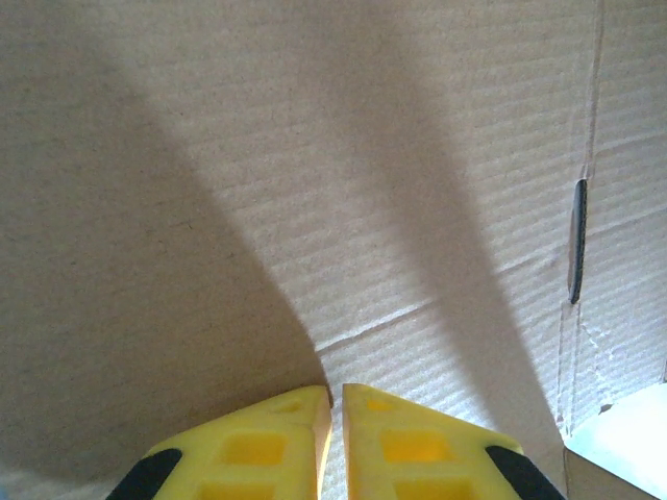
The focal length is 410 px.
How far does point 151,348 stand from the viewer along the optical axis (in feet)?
0.236

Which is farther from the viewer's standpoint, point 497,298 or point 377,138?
point 497,298

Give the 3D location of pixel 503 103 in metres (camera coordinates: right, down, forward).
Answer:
(0.040, -0.034, 0.093)

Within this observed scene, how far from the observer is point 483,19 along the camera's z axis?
0.278 feet

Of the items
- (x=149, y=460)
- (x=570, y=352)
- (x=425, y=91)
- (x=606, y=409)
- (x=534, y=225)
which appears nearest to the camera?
(x=149, y=460)

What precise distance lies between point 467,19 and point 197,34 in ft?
0.180

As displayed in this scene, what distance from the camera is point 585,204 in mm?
113

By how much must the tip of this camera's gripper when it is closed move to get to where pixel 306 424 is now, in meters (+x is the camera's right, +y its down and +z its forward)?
(-0.004, -0.005, -0.022)

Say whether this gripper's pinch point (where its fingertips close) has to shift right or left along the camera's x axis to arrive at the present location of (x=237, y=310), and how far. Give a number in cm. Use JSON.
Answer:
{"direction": "left", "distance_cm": 1.8}

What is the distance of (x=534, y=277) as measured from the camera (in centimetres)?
11.1

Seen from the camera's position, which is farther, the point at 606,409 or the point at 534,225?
the point at 606,409

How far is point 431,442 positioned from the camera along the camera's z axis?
0.228ft

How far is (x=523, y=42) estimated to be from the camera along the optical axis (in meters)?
0.091

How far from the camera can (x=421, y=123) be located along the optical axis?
0.275 ft

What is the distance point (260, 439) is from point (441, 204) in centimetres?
5.9

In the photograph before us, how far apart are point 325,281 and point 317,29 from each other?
4.6cm

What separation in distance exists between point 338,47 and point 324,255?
0.125ft

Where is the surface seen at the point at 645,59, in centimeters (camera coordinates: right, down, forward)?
(8.8, -5.3, 11.3)

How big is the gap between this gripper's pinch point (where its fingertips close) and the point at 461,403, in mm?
40

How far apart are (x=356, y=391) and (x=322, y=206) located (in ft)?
0.125

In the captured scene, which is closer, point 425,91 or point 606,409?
point 425,91

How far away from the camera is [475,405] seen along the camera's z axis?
0.113 meters

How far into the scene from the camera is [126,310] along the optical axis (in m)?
0.068

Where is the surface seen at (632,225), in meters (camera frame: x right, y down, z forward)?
(0.095, -0.008, 0.126)

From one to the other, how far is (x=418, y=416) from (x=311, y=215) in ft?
0.136

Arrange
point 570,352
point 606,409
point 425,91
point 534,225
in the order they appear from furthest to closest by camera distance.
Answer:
point 606,409 → point 570,352 → point 534,225 → point 425,91

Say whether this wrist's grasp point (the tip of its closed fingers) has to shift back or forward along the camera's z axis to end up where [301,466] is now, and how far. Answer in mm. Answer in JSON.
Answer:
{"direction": "back", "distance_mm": 34}
